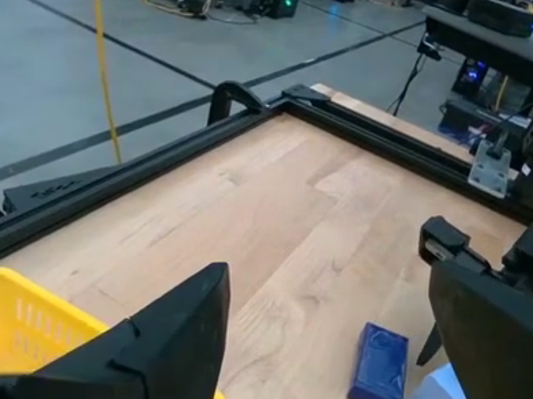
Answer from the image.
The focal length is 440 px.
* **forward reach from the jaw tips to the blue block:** 134 mm
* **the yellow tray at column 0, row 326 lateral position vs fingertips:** 173 mm left
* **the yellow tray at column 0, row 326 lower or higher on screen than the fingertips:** lower
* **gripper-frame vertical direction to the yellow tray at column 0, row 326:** down
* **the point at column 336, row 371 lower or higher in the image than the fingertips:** lower
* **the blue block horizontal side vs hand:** right
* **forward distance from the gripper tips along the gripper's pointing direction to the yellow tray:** 112 mm
